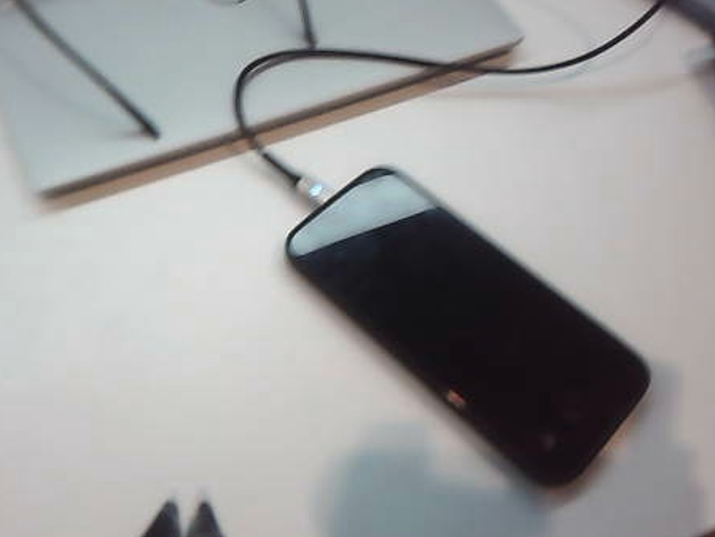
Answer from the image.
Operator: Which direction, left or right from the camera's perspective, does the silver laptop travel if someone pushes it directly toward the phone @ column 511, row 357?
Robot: right
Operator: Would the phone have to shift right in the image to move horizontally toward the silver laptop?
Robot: no
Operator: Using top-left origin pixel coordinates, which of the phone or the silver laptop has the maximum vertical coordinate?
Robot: the phone
